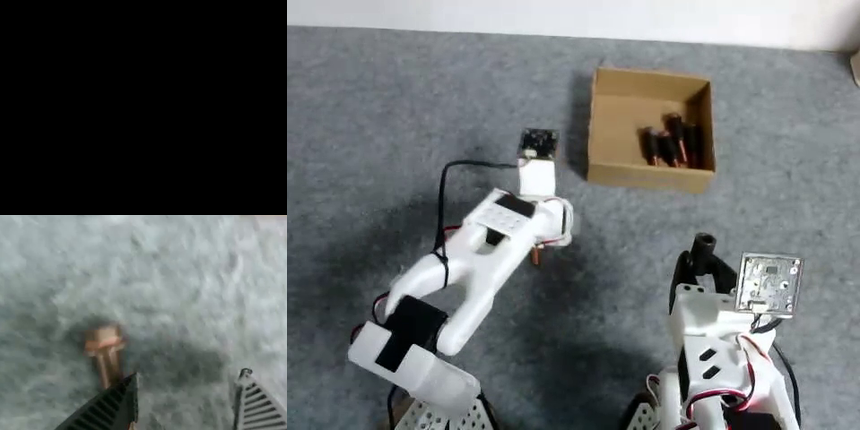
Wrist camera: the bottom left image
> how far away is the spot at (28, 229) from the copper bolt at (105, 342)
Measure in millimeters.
Approx. 56 mm
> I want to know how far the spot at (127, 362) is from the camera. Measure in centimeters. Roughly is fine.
Approx. 13 cm
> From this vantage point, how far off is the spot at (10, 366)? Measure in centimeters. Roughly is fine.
Approx. 12 cm
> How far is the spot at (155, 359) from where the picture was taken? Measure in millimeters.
Approx. 127 mm
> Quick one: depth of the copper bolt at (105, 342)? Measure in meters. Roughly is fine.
Approx. 0.12 m
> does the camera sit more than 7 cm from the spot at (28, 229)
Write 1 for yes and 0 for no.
1
